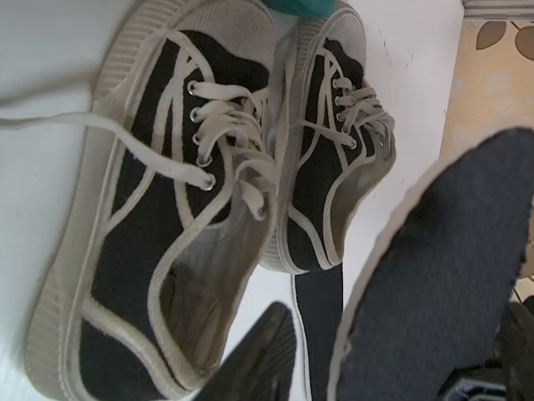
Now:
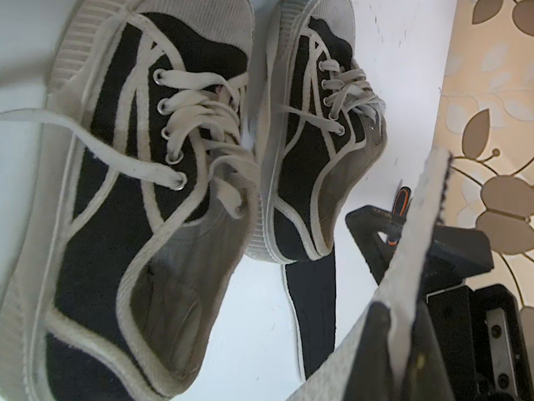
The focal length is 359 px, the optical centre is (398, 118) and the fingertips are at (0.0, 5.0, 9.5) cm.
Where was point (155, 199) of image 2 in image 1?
[187, 197]
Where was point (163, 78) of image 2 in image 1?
[196, 89]
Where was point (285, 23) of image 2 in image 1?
[302, 44]
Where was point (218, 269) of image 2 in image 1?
[237, 271]
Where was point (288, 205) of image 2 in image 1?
[302, 215]
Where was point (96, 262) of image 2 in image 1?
[131, 255]
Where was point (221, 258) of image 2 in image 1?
[240, 261]
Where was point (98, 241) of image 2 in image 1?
[134, 235]
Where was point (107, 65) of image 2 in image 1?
[148, 75]
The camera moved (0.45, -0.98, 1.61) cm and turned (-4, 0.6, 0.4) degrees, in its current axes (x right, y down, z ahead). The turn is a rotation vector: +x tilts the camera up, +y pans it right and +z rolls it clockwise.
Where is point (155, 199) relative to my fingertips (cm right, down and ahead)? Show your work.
In image 1: (187, 197)
Lens distortion: small
Without the rotation = (187, 197) rotated by (4, -0.6, -0.4) degrees = (185, 173)
Disparity in x = 185 − 155 = 30 px
Pixels from centre = 185 − 398 = -213 px
Depth = (focal length × move right − pixels from centre × move ahead) ÷ disparity = (359 × 0.45 − (-213) × 1.61) ÷ 30 = (161.55 − (-342.93)) ÷ 30 = 504.48 ÷ 30 = 16.8 cm
Right of the camera ≈ -11.4 cm
Down from the camera ≈ 3.6 cm
From the fingertips = (right, down, depth) − fingertips = (-11.4, 3.6, 16.8) − (0.0, 5.0, 9.5) = (-11.4, -1.4, 7.3) cm
Between the fingers? no
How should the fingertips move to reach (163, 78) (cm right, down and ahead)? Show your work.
In image 1: (196, 89)
Lens distortion: small
Without the rotation = (196, 89) rotated by (4, -0.6, -0.4) degrees = (189, 65)
Disparity in x = 189 − 163 = 26 px
Pixels from centre = 189 − 398 = -209 px
Depth = (focal length × move right − pixels from centre × move ahead) ÷ disparity = (359 × 0.45 − (-209) × 1.61) ÷ 26 = (161.55 − (-336.49)) ÷ 26 = 498.04 ÷ 26 = 19.2 cm
Right of the camera = (x − centre x) × depth ÷ focal length = (163 − 398) × 19.2 ÷ 359 = -12.6 cm
Down from the camera = (y − centre y) × depth ÷ focal length = (78 − 118) × 19.2 ÷ 359 = -2.1 cm
From the fingertips = (right, down, depth) − fingertips = (-12.6, -2.1, 19.2) − (0.0, 5.0, 9.5) = (-12.6, -7.1, 9.7) cm
Between the fingers? no
